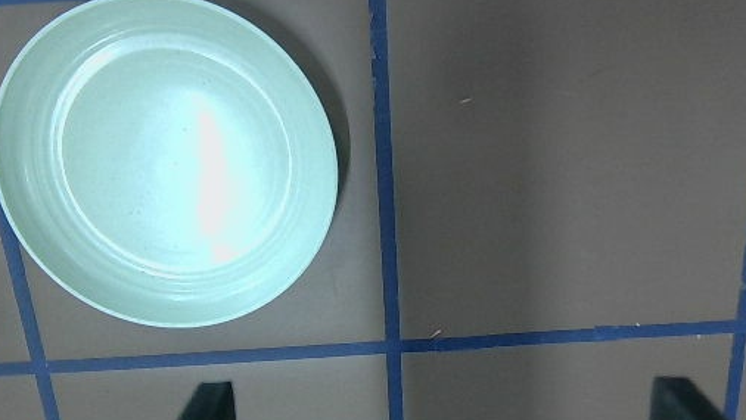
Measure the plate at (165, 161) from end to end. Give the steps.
Real size ≈ 19.9 cm
Edge pixels: (37, 34), (289, 285)
Size in the image = √((289 − 37)² + (285 − 34)²) = 356 px
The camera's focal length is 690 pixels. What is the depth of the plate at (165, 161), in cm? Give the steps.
Depth = focal length × real size / size in the image = 690 × 19.9 / 356 = 38.6 cm
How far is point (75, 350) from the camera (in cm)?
46.4
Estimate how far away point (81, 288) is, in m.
0.425
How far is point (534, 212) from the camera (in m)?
0.443
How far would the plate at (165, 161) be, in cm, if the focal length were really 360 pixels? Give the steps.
Depth = focal length × real size / size in the image = 360 × 19.9 / 356 = 20.1 cm
